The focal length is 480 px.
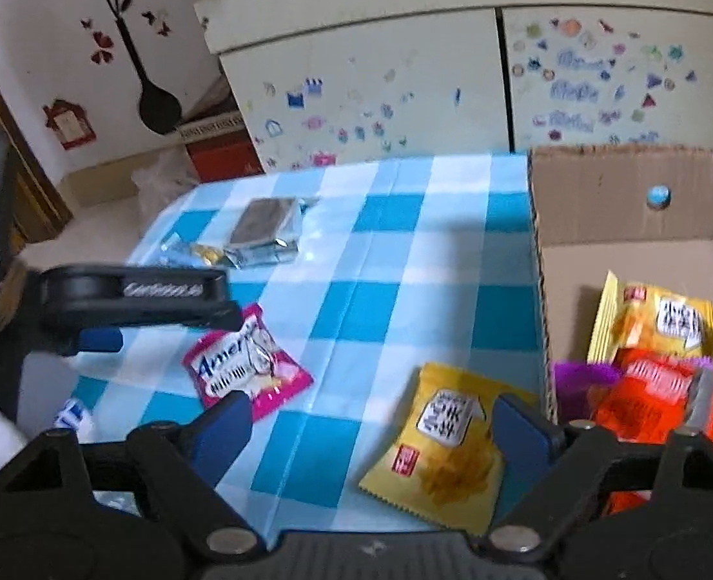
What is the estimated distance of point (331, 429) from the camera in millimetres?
272

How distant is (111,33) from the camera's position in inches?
34.94

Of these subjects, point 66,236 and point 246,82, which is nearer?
point 246,82

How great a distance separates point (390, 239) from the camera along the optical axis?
14.98 inches

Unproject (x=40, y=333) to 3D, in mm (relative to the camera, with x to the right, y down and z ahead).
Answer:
(-134, 18, 171)

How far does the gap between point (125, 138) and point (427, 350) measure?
3.688 ft

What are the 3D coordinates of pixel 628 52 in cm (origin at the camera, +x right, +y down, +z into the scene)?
(23.2, -20.5, 32.8)

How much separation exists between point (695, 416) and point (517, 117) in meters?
0.34

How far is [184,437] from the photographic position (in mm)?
92

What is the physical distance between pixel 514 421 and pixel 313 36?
388mm

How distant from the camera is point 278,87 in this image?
0.43 m

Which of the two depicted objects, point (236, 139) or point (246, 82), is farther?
point (236, 139)

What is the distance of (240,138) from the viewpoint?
68.7 cm

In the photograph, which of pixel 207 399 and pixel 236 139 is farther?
pixel 236 139

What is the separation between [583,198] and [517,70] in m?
0.15

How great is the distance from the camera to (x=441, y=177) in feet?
1.39

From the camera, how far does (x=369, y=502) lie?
0.768 ft

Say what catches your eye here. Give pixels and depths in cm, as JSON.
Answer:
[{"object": "cardboard box", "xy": [637, 195], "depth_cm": 27.9}, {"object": "yellow packet", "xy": [440, 450], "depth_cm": 23.2}]
